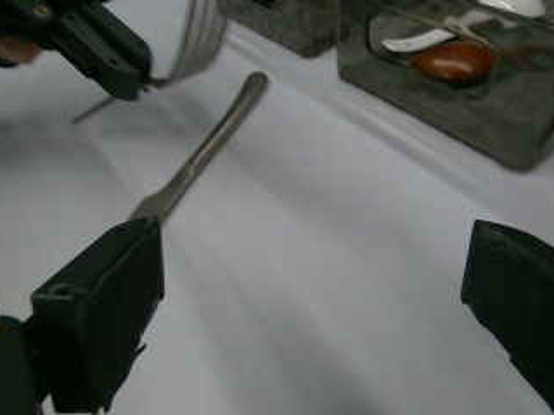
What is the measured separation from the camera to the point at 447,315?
15.9 centimetres

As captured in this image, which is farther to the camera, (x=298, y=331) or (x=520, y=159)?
(x=520, y=159)

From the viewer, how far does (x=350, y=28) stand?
0.242 meters

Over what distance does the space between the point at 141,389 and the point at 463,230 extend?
165 mm

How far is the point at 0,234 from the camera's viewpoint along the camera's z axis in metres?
0.229

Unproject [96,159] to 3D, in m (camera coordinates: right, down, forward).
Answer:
(-0.127, -0.033, 0.262)

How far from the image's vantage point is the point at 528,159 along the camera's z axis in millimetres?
194

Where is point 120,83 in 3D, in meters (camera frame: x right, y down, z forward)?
(-0.074, -0.059, 0.177)

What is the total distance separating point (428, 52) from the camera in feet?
0.840

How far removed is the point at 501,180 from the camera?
0.200 meters

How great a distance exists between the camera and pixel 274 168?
23.1 cm

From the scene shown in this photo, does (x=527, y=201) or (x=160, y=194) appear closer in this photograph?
(x=527, y=201)

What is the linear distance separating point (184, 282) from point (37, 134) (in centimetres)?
20.0

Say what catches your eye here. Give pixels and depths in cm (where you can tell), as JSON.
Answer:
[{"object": "brown spoon", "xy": [452, 64], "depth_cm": 24.3}, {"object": "fork", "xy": [194, 38]}, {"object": "knife", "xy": [196, 156], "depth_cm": 24.1}]

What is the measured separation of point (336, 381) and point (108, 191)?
178mm

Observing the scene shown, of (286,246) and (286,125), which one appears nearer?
(286,246)

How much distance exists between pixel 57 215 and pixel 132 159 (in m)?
0.058

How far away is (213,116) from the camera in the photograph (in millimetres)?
274
